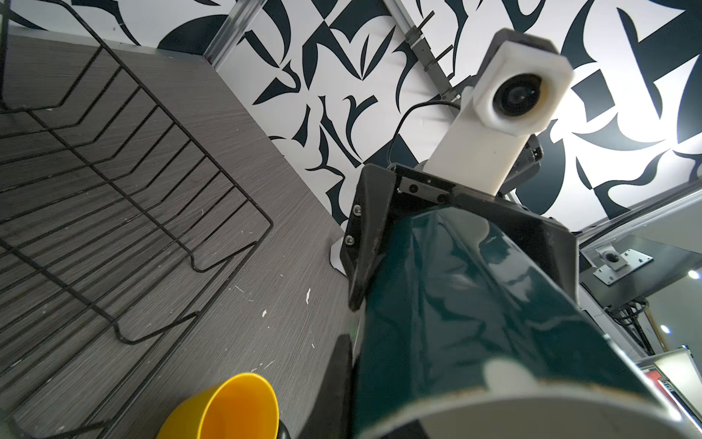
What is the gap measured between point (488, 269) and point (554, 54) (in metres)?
0.10

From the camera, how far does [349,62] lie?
654 millimetres

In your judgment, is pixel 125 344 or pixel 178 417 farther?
pixel 125 344

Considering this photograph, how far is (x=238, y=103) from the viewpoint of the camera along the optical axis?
2.178 feet

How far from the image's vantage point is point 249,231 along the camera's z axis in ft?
1.57

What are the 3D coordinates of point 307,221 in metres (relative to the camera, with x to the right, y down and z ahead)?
(-0.139, 0.028, 0.647)

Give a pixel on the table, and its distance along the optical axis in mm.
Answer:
(227, 125), 588 mm

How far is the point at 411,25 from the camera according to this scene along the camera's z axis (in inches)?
22.75

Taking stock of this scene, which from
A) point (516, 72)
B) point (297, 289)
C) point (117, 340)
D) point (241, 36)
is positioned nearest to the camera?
point (516, 72)

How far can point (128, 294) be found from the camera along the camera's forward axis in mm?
289

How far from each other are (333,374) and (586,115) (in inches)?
32.04

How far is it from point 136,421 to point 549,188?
2.957 ft

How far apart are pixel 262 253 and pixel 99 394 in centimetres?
26.4

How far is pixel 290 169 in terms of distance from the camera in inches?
27.94

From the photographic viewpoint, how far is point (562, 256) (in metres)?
0.12

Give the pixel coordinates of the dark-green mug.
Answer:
(474, 304)

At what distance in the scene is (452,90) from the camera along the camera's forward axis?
23.89 inches

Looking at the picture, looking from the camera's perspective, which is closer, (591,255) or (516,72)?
(516,72)

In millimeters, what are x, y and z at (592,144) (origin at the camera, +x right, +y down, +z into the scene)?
(589, -155, 620)
